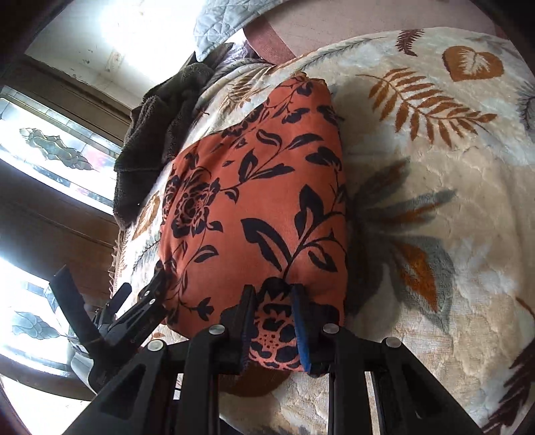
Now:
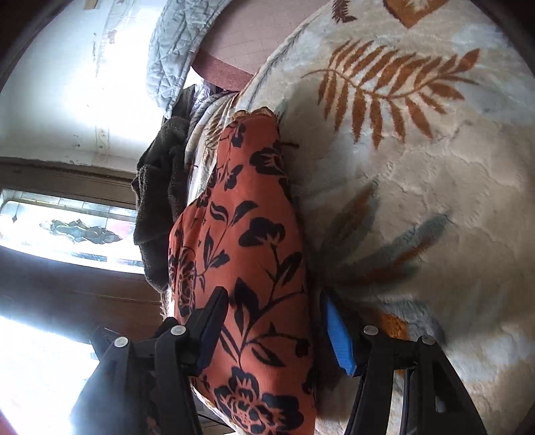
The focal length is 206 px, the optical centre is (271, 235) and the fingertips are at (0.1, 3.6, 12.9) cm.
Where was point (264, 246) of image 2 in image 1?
[330, 168]
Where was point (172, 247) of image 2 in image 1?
[177, 168]
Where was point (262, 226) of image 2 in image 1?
[328, 154]
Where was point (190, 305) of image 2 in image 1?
[193, 224]
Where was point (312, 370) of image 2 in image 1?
[347, 285]
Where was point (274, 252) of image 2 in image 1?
[336, 175]
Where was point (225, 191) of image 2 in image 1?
[283, 124]
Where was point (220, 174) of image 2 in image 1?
[269, 113]
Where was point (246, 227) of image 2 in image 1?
[314, 150]
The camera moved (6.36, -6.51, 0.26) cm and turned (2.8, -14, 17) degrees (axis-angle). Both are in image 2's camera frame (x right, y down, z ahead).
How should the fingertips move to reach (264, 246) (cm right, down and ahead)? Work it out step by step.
Match in image 1: (330, 168)
Lens distortion: small
Without the rotation = (330, 168) rotated by (-2.8, 14, -17) degrees = (364, 150)
Shift in x = 364 - 264 = 100 px
Pixels from centre = 364 - 271 = 93 px
Depth = (focal length × move right - pixels from centre × move ahead) / shift = (206 × 6.36 - 93 × 0.26) / 100 = (1310.16 - 24.18) / 100 = 1285.98 / 100 = 12.9 cm
Right of the camera = (x - centre x) × depth / focal length = (264 - 271) × 12.9 / 206 = -0.4 cm
Down from the camera = (y - centre y) × depth / focal length = (246 - 235) × 12.9 / 206 = 0.7 cm
Offset = (right, down, depth) - fingertips = (-0.4, 0.7, 12.9) - (0.1, 3.6, 12.9) = (-0.5, -2.9, 0.0) cm
Between the fingers? no
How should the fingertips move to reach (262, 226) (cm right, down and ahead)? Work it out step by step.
Match in image 1: (328, 154)
Lens distortion: small
Without the rotation = (328, 154) rotated by (-2.8, 14, -17) degrees = (357, 137)
Shift in x = 357 - 262 = 95 px
Pixels from centre = 357 - 271 = 86 px
Depth = (focal length × move right - pixels from centre × move ahead) / shift = (206 × 6.36 - 86 × 0.26) / 95 = (1310.16 - 22.36) / 95 = 1287.8 / 95 = 13.6 cm
Right of the camera = (x - centre x) × depth / focal length = (262 - 271) × 13.6 / 206 = -0.6 cm
Down from the camera = (y - centre y) × depth / focal length = (226 - 235) × 13.6 / 206 = -0.6 cm
Offset = (right, down, depth) - fingertips = (-0.6, -0.6, 13.6) - (0.1, 3.6, 12.9) = (-0.7, -4.2, 0.7) cm
Between the fingers? no
